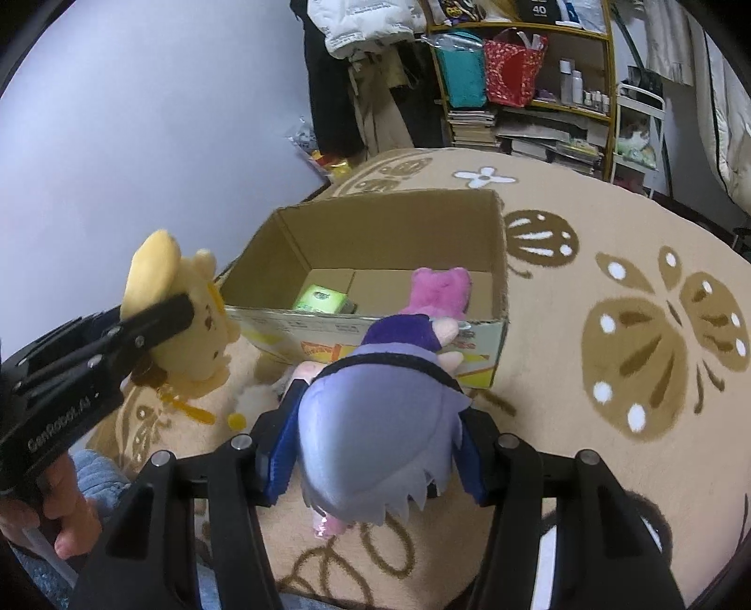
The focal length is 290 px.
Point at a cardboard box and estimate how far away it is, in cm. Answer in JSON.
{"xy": [361, 246], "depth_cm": 33.0}
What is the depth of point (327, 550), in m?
0.182
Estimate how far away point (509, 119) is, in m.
0.874
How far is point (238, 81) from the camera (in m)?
0.783
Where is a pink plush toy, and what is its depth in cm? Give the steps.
Location: (439, 293)
Opposite edges: (412, 287), (469, 295)
Span in pixels = √((469 - 412)² + (295 - 287)²) = 58 px
Real span ≈ 5.6 cm
Depth = focal length · real span / span in pixels = 290 · 5.6 / 58 = 28.0 cm
